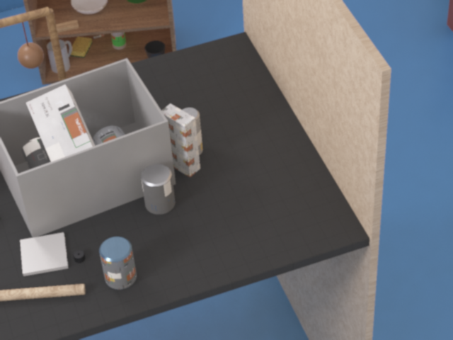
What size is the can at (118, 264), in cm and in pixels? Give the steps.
True size ≈ 12.4 cm
Edges: (113, 237), (123, 288)
Size in pixels = √((123 - 113)² + (288 - 237)²) = 52 px
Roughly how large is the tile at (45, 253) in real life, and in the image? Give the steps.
True size ≈ 10.4 cm
Edges: (22, 257), (65, 250)
Size in pixels = √((65 - 22)² + (257 - 250)²) = 44 px
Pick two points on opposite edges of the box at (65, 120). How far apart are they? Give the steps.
True size ≈ 10.8 cm
Edges: (39, 132), (81, 114)
Size in pixels = √((81 - 39)² + (132 - 114)²) = 46 px
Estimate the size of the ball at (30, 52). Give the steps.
True size ≈ 6.5 cm
Edges: (30, 42), (30, 68)
Size in pixels = 68 - 42 = 26 px
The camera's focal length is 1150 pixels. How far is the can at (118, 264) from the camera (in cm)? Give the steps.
Depth = focal length · true size / size in pixels = 1150 · 12.4 / 52 = 274.2 cm
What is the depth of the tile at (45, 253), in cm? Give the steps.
Depth = focal length · true size / size in pixels = 1150 · 10.4 / 44 = 271.8 cm
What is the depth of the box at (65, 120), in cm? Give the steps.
Depth = focal length · true size / size in pixels = 1150 · 10.8 / 46 = 270.0 cm
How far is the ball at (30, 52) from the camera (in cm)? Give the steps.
Depth = focal length · true size / size in pixels = 1150 · 6.5 / 26 = 287.5 cm
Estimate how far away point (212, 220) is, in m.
2.803
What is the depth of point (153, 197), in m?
2.778
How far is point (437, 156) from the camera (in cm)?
415.9
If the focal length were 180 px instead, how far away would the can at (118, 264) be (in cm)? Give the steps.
Depth = focal length · true size / size in pixels = 180 · 12.4 / 52 = 42.9 cm
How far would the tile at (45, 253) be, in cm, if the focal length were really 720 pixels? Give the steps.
Depth = focal length · true size / size in pixels = 720 · 10.4 / 44 = 170.2 cm
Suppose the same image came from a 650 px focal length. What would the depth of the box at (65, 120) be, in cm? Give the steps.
Depth = focal length · true size / size in pixels = 650 · 10.8 / 46 = 152.6 cm
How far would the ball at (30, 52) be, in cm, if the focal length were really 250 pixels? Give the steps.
Depth = focal length · true size / size in pixels = 250 · 6.5 / 26 = 62.5 cm
